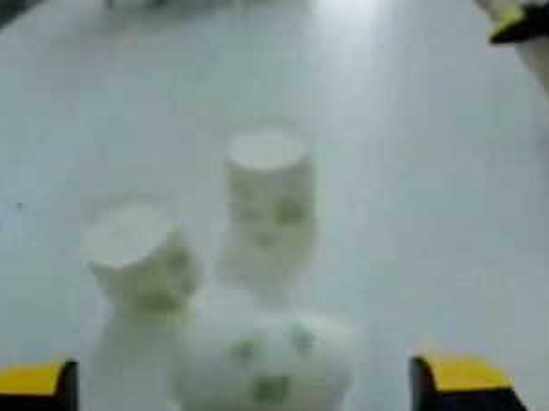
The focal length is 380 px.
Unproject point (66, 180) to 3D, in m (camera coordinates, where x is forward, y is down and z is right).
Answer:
(0.345, -0.025, -0.207)

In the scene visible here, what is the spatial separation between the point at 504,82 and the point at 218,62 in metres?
0.392

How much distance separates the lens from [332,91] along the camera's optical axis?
42.2 cm

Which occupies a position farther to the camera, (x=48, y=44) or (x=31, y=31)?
(x=31, y=31)

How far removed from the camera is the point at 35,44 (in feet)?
2.087

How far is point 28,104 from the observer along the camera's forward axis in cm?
46.2

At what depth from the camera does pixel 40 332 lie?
23.5 cm

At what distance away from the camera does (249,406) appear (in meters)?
0.173

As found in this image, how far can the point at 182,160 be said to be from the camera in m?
0.353

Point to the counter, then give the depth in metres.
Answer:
(395,98), 0.409 metres

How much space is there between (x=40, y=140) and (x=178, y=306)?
320 mm

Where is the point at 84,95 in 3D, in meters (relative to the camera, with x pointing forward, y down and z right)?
(0.457, -0.149, -0.252)

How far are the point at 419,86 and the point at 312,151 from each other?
7.22 inches

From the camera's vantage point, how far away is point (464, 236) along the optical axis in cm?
28.1

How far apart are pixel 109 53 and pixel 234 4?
0.253 meters

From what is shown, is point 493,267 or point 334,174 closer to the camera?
point 493,267

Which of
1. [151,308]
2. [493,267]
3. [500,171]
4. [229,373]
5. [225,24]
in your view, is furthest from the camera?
[225,24]

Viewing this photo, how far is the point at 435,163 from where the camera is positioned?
1.105 ft

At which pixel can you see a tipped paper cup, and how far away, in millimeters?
(265,361), 169 millimeters
